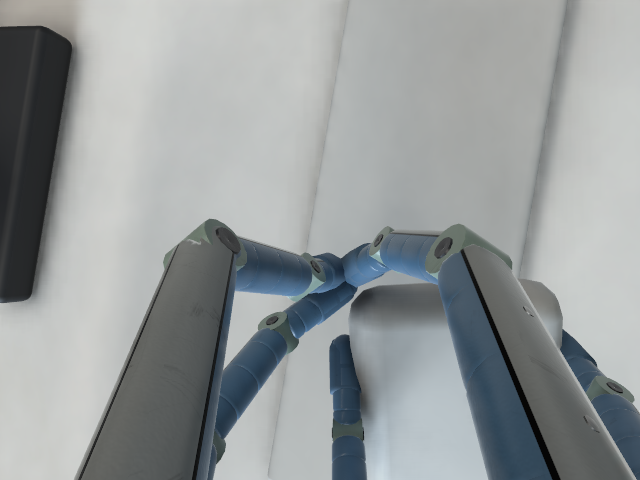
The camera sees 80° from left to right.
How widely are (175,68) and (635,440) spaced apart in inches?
17.07

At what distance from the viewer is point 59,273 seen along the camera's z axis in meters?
0.426

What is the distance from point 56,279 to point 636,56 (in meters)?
0.564

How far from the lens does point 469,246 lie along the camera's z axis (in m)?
0.081

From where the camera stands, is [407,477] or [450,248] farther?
[407,477]

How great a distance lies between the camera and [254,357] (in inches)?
5.21

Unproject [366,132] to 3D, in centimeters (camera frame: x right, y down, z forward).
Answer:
(3.6, -8.4, 29.9)

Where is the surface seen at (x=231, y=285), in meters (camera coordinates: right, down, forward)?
(-0.018, 0.009, 0.079)

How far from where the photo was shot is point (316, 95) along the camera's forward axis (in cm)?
33.8

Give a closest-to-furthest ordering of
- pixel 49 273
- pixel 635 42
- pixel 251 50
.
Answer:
pixel 635 42 < pixel 251 50 < pixel 49 273

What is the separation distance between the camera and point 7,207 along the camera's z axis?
40.1 centimetres

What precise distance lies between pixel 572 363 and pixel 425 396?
5.9 cm

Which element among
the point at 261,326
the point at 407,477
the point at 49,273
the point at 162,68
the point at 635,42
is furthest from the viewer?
the point at 49,273

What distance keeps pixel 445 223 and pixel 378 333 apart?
146 millimetres

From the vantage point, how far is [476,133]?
0.273 m

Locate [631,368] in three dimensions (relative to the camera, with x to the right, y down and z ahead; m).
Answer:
(0.208, 0.086, 0.256)

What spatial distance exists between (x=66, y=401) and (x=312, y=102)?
406 mm

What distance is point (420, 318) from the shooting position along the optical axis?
0.512 ft

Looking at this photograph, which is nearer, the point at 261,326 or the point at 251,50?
the point at 261,326

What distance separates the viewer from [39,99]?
1.331ft

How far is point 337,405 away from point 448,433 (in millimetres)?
49

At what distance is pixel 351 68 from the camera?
306 mm
